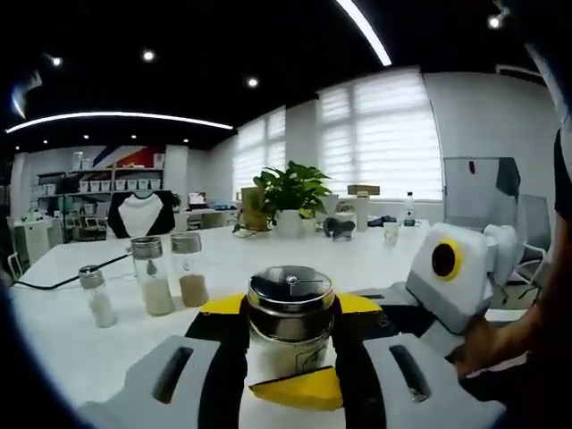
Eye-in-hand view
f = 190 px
Query: Given the seasoning bottle located at (289, 326) and the spot at (344, 142), return the one closer to the camera.
Result: seasoning bottle located at (289, 326)
Query: Relative to the camera, is the spot at (279, 140) nearer than the spot at (325, 170)? Write 1 for yes and 0 for no.
Result: 0
Query: Depth order question: does the spot at (323, 250) come after the spot at (252, 121) going away from the camera? Write 1 for yes and 0 for no.
Result: 0
Query: At what distance from the camera does the spot at (290, 289) appear (feet)? Leave out the unit.
Result: 0.3
Query: Say how far the seasoning bottle located at (289, 326) is from the spot at (252, 121). I need it in feet. Leave out the unit.
Result: 13.9
Query: How far off is the spot at (325, 170) from the spot at (290, 289) (feet)? Leave out the unit.
Result: 8.7
Query: Say the depth of the spot at (257, 221). I need it in feet. Leave out the unit.
Result: 3.4
Query: Distance between the spot at (323, 250) and the spot at (257, 221) please
I need it in feet. Leave out the unit.
Result: 1.6
